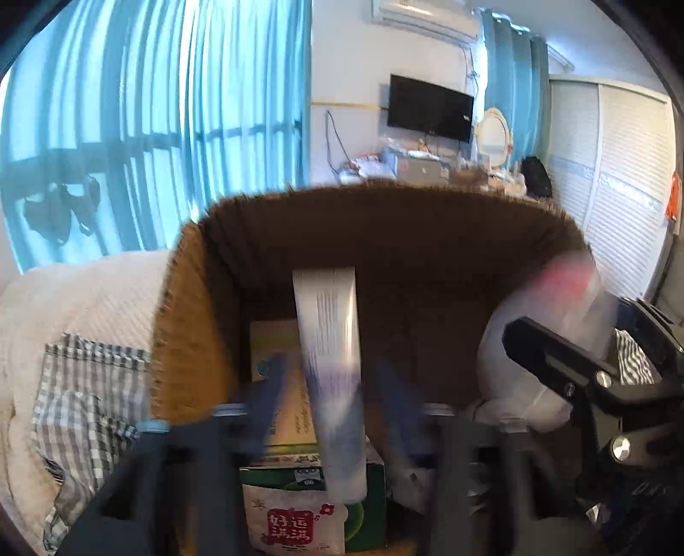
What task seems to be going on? Moving items into or out of a box
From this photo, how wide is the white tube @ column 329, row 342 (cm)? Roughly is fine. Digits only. 2
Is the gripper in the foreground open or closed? The gripper looks open, with a gap between its blurry dark fingers.
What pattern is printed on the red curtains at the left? The curtains at the left are blue, not red, and they look plain.
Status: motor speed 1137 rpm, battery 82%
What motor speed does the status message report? The reported motor speed is 1137 rpm.
